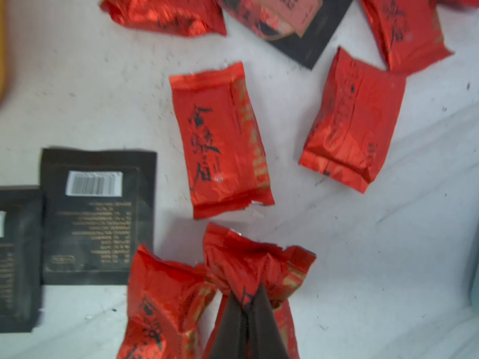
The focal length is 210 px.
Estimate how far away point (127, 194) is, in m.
0.15
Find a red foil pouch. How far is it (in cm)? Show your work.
Pixel: (186, 18)
Opposite edges: (111, 18), (223, 18)
Apparent span = 223 - 111 = 112 px
Actual span ≈ 8.2 cm
Distance = focal length * actual span / apparent span = 210 * 8.2 / 112 = 15.4 cm
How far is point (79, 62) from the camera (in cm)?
15.5
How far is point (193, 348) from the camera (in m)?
0.11
